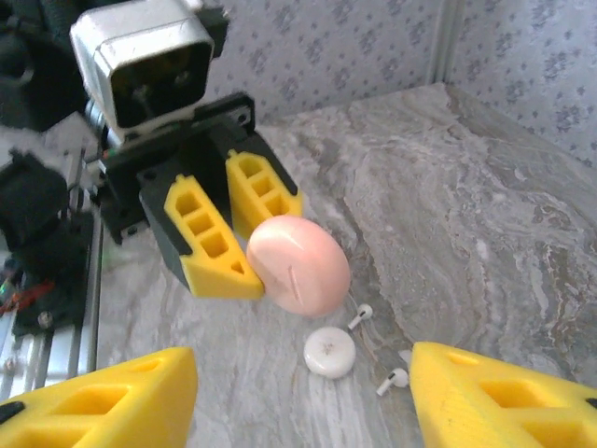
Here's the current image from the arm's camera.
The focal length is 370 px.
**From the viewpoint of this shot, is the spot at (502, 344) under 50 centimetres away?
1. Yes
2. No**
1. Yes

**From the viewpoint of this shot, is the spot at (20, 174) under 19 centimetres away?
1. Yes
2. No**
2. No

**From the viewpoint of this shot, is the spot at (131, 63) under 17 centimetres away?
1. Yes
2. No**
1. Yes

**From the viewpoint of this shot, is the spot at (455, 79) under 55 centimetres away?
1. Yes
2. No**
2. No

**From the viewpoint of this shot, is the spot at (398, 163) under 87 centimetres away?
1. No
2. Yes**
2. Yes

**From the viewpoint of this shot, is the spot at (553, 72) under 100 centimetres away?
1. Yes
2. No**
1. Yes

